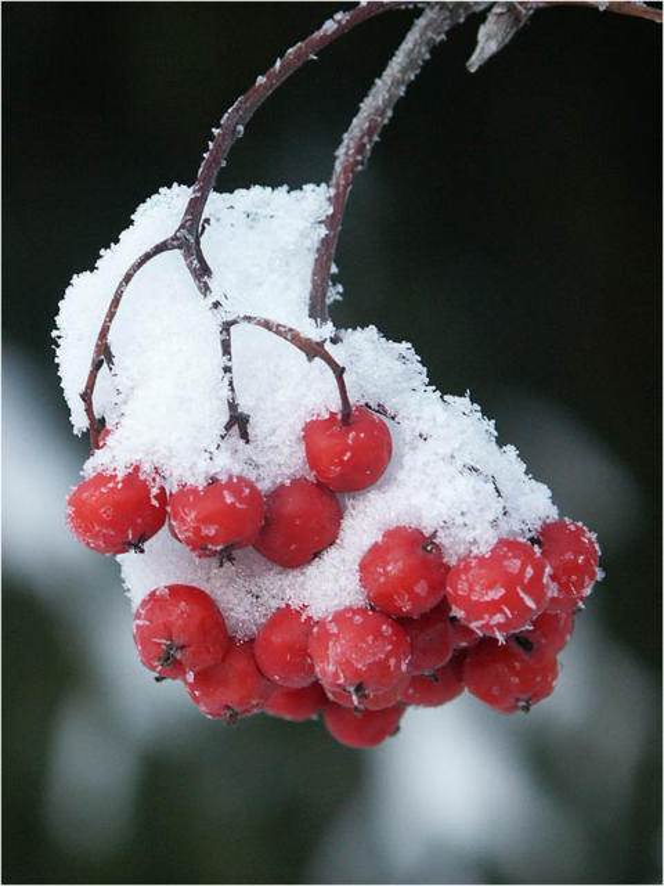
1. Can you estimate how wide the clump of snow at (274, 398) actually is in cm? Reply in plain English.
4.2cm, roughly.
